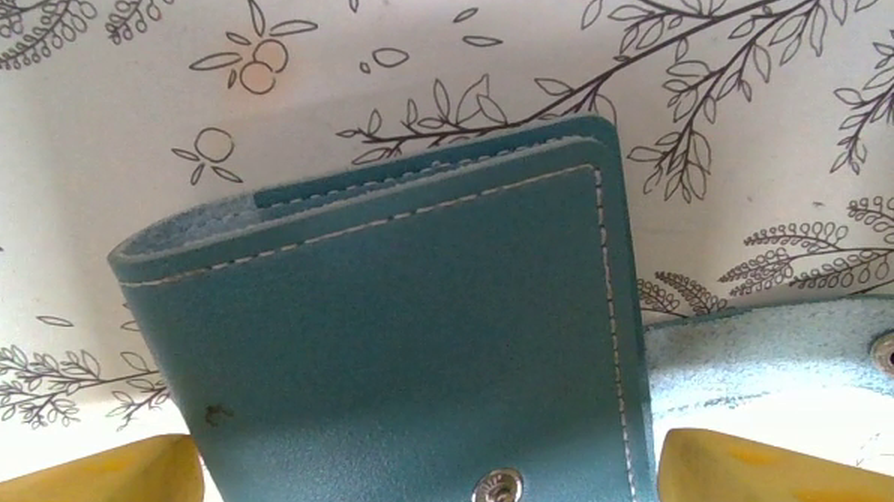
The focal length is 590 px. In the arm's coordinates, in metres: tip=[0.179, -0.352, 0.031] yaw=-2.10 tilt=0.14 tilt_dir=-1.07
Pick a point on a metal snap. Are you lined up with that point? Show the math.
Metal snap: pixel (497, 490)
Spot straight below the gripper: (430, 457)
Error right in the image: about 0.010 m
Error up in the image: about -0.006 m
Image right, in the arm's axes = (cos(yaw), sin(yaw)) = (cos(-2.10), sin(-2.10)) = (-0.505, -0.863)
Image up, in the arm's axes = (-sin(yaw), cos(yaw)) = (0.863, -0.505)
Move = error right * image right + error up * image up = 0.010 * (-0.505, -0.863) + (-0.006) * (0.863, -0.505) = (-0.010, -0.006) m
Target = tip + move = (0.179, -0.352) + (-0.010, -0.006) = (0.169, -0.358) m
Length of the move = sqrt((-0.010)^2 + (-0.006)^2) = 0.012 m
Lined up (within 0.02 m)? 0.012 < 0.02, so yes
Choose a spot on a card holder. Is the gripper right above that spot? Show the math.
Card holder: pixel (399, 318)
Spot straight below the gripper: (430, 457)
Error right in the image: about -0.004 m
Error up in the image: about 0.027 m
Image right, in the arm's axes = (cos(yaw), sin(yaw)) = (cos(-2.10), sin(-2.10)) = (-0.505, -0.863)
Image up, in the arm's axes = (-sin(yaw), cos(yaw)) = (0.863, -0.505)
Move = error right * image right + error up * image up = -0.004 * (-0.505, -0.863) + 0.027 * (0.863, -0.505) = (0.025, -0.010) m
Target = tip + move = (0.179, -0.352) + (0.025, -0.010) = (0.204, -0.362) m
Length of the move = sqrt(0.025^2 + (-0.010)^2) = 0.027 m
Lined up (within 0.02 m)? 0.027 >= 0.02, so no
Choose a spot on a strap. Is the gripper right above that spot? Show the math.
Strap: pixel (774, 340)
Spot straight below the gripper: (430, 457)
Error right in the image: about 0.067 m
Error up in the image: about 0.009 m
Image right, in the arm's axes = (cos(yaw), sin(yaw)) = (cos(-2.10), sin(-2.10)) = (-0.505, -0.863)
Image up, in the arm's axes = (-sin(yaw), cos(yaw)) = (0.863, -0.505)
Move = error right * image right + error up * image up = 0.067 * (-0.505, -0.863) + 0.009 * (0.863, -0.505) = (-0.026, -0.062) m
Target = tip + move = (0.179, -0.352) + (-0.026, -0.062) = (0.153, -0.414) m
Length of the move = sqrt((-0.026)^2 + (-0.062)^2) = 0.067 m
Lined up (within 0.02 m)? 0.067 >= 0.02, so no
